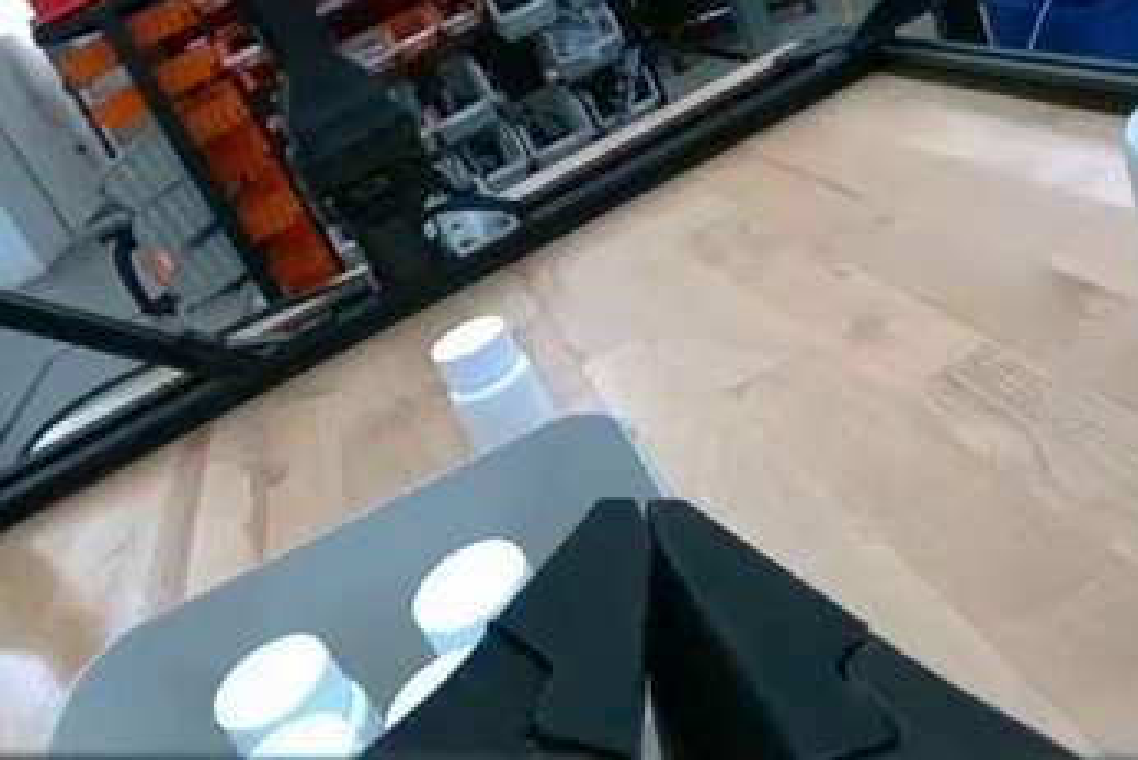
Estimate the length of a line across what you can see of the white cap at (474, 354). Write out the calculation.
Physical size ≈ 3.5 cm
Edges: (442, 371), (512, 336)
Size in the image = √((512 − 442)² + (371 − 336)²) = 78 px
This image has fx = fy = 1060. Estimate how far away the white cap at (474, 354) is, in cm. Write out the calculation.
Distance from the camera = focal length × physical size / size in the image = 1060 × 3.5 / 78 = 47.6 cm
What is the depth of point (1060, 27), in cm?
277.1
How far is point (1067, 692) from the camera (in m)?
0.273
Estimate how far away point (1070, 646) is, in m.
0.284
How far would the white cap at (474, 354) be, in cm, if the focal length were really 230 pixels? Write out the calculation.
Distance from the camera = focal length × physical size / size in the image = 230 × 3.5 / 78 = 10.3 cm
